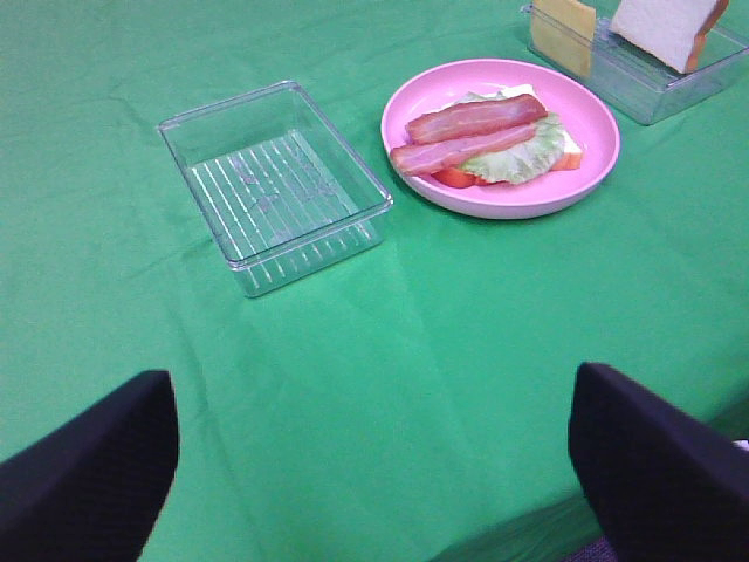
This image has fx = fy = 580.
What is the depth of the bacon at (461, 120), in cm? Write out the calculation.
Actual span: about 12.6 cm
Endpoints: (406, 129), (543, 107)
Span in pixels = sqrt((543 - 406)^2 + (129 - 107)^2) = 139 px
Distance = focal length * actual span / span in pixels = 580 * 12.6 / 139 = 52.6 cm
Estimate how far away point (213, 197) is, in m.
0.510
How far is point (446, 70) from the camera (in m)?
0.581
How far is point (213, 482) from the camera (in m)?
0.351
